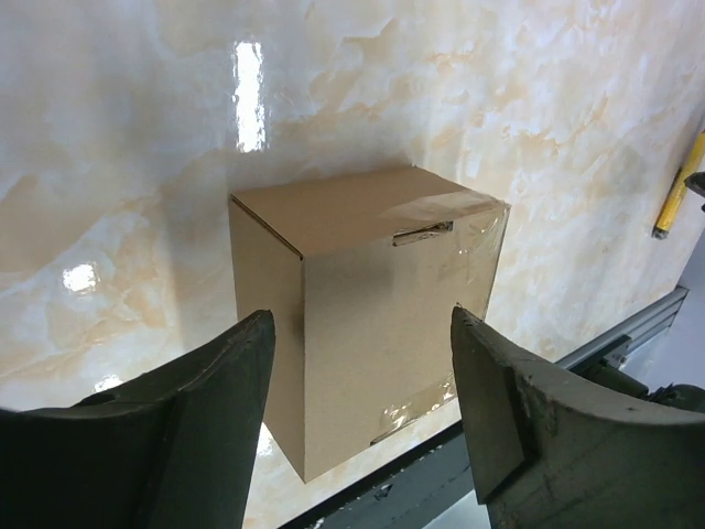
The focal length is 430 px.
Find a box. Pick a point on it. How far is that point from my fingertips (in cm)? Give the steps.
Where the fingertips would meet: pixel (360, 320), depth ≈ 14.9 cm
Box: pixel (360, 261), depth ≈ 14.5 cm
Ahead = object depth − fingertip depth = 14.5 − 14.9 = -0.4 cm
Right of the fingertips ≈ 0.0 cm
Down from the fingertips ≈ -2.0 cm
Distance = √(ahead² + right² + down²) = √((-0.4)² + 0.0² + (-2.0)²) = 2.0 cm
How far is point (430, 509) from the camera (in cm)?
43.4
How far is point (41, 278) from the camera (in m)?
0.145
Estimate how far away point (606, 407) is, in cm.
6.8
